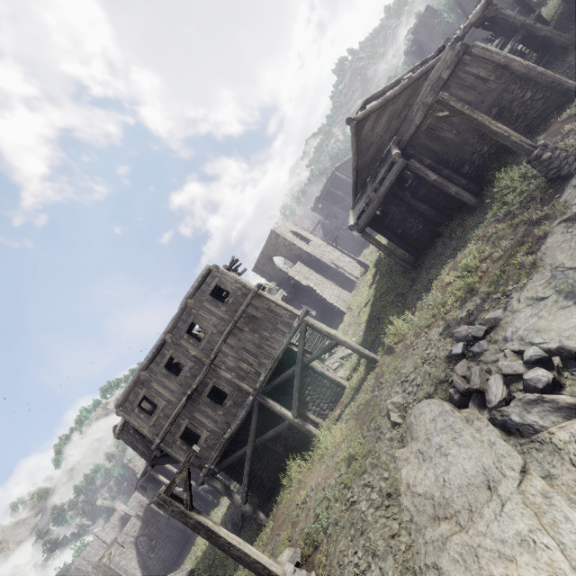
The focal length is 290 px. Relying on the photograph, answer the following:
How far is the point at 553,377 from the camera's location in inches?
254

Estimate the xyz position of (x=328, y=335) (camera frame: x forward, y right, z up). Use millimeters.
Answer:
(15000, 2133, -2461)

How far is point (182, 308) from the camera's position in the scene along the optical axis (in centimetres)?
1538

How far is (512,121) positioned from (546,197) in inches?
276

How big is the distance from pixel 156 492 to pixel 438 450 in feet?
128

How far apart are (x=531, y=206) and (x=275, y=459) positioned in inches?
656

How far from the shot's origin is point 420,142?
15641 millimetres

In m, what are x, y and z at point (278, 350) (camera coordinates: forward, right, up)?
(14.96, -0.49, -3.25)

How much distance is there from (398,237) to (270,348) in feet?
35.9

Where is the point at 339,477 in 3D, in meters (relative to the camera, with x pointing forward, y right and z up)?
(10.49, 1.89, -6.90)

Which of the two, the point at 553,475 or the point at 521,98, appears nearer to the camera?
the point at 553,475

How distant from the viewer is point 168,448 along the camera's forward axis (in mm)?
14438

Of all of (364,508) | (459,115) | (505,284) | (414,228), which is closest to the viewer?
(364,508)

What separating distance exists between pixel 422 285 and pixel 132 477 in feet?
245

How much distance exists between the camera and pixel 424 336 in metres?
11.6

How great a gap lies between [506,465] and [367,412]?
24.3 feet

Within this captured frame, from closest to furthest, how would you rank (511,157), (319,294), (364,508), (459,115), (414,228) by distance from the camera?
(364,508), (459,115), (511,157), (414,228), (319,294)

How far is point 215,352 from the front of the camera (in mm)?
14969

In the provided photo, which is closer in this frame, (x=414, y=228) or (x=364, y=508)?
(x=364, y=508)

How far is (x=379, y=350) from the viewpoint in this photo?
1498cm

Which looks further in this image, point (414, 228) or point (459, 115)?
point (414, 228)

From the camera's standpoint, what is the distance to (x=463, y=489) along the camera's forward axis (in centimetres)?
584

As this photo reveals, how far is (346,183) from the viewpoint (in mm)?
45219
